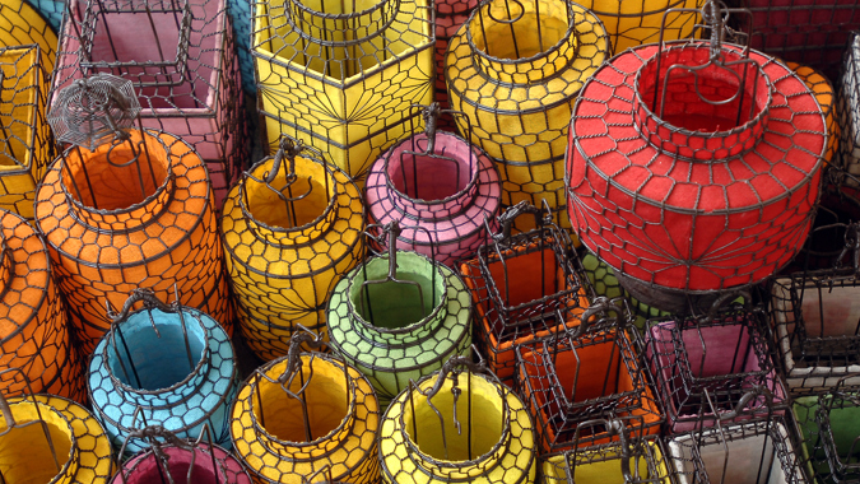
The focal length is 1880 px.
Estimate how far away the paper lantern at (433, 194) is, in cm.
185.2
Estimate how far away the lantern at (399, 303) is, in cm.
177.1
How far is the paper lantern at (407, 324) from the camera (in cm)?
177.1
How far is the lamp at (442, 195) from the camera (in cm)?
185.2
